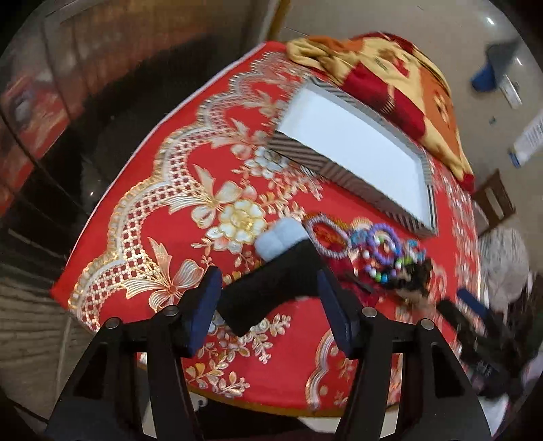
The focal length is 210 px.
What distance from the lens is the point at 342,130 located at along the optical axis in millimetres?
345

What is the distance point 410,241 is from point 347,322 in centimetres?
30.0

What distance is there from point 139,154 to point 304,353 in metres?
0.311

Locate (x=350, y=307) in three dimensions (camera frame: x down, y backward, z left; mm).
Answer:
(37, -81, -36)

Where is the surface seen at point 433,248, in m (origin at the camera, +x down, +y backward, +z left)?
(0.051, -0.318, -0.327)

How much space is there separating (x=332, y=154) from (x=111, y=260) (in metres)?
0.333

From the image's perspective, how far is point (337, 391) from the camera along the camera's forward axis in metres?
0.183

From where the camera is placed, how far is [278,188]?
259mm

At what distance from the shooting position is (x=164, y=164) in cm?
22.9

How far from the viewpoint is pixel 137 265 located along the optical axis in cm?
18.2

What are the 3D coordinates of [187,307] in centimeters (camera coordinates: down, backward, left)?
(3.7, -8.0, 3.5)

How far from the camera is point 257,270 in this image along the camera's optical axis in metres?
0.175

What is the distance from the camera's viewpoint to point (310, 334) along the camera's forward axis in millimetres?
205

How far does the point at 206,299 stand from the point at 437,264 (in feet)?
1.386

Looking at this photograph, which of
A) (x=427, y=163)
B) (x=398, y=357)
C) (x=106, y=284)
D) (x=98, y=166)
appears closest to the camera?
(x=106, y=284)

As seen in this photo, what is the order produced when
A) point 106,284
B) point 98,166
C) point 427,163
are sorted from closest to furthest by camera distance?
point 106,284
point 98,166
point 427,163

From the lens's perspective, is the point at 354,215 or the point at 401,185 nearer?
the point at 354,215

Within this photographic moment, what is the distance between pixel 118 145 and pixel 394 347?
43.6 cm

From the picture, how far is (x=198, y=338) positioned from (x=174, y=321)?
0.012 meters

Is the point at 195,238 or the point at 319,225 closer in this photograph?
the point at 195,238

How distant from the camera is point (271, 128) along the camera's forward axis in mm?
296

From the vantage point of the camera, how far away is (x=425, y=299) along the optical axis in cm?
22.8

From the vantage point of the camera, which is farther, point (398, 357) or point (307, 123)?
point (307, 123)
